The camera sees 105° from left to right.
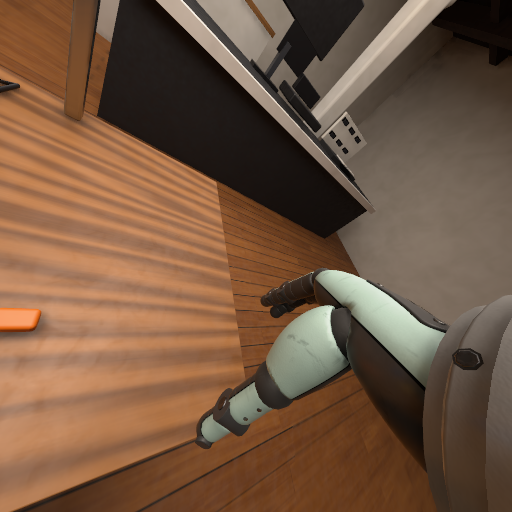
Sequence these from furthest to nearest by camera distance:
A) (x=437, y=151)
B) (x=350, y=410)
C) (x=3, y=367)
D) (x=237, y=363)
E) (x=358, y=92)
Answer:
1. (x=437, y=151)
2. (x=358, y=92)
3. (x=350, y=410)
4. (x=237, y=363)
5. (x=3, y=367)

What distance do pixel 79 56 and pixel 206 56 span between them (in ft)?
5.199

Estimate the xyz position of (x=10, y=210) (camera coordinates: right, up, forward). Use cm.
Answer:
(-42.3, 7.8, 33.5)

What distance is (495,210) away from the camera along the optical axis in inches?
124.78

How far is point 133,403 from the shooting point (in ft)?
1.019

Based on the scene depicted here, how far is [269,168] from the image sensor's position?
8.147 feet

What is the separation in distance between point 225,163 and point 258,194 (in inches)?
26.32

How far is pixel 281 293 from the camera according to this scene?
14.7cm

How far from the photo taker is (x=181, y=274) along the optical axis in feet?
1.606

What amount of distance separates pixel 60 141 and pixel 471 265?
4.922 m

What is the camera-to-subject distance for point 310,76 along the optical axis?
13.953 feet

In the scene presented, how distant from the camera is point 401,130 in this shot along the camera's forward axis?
14.840ft

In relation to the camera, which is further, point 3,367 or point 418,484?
point 418,484

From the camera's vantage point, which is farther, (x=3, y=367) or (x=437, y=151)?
(x=437, y=151)

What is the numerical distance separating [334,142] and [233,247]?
2.548 meters

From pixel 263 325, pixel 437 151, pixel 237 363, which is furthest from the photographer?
pixel 437 151

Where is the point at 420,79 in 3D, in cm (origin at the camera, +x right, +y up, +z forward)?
(377.7, 405.2, 446.3)

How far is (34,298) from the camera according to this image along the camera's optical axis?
299 millimetres

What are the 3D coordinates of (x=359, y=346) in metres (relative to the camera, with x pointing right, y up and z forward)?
(0.031, -0.027, 0.059)

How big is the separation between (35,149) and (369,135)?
6496 mm

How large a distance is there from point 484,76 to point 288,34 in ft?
14.297

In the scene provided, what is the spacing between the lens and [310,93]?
2300mm

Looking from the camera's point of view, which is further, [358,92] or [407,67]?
[407,67]
